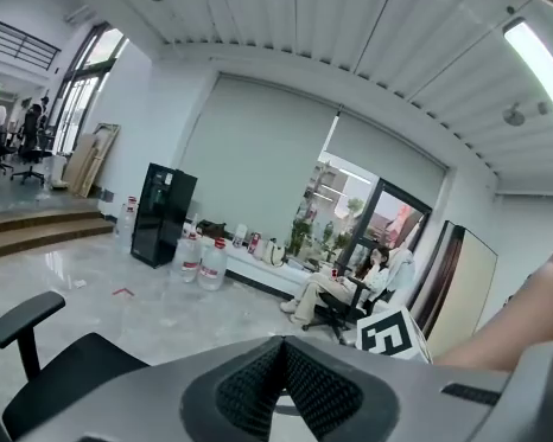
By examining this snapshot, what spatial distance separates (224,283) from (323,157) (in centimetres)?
202.5

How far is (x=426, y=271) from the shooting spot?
1.888 meters

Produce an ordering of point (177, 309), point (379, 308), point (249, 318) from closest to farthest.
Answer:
point (177, 309), point (249, 318), point (379, 308)

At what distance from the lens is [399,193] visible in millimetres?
2224

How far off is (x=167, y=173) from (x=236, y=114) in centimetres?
128.2

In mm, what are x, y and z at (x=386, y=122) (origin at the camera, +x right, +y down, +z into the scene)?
(1445, -1373, 2083)

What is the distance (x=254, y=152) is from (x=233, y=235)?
1128 millimetres

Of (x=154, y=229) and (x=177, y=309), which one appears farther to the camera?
(x=154, y=229)

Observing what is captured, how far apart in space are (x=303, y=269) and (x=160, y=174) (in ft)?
6.755

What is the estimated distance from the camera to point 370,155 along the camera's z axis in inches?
86.92

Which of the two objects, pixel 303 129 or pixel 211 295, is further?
pixel 303 129

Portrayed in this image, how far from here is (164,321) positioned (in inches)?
42.87

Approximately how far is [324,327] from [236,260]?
4.438 ft

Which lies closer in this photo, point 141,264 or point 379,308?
point 141,264

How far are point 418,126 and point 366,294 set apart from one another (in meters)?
2.193

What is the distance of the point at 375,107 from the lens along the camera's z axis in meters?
1.941

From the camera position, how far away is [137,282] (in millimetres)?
1359

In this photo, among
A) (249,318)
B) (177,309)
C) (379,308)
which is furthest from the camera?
(379,308)

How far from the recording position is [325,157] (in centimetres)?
226.9

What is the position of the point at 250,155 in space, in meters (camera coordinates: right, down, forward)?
(-0.330, -0.855, 2.304)

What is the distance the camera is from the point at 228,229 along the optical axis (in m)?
2.378

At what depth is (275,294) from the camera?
7.142 feet

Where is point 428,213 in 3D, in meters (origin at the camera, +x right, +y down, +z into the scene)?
(2.246, -0.179, 2.182)
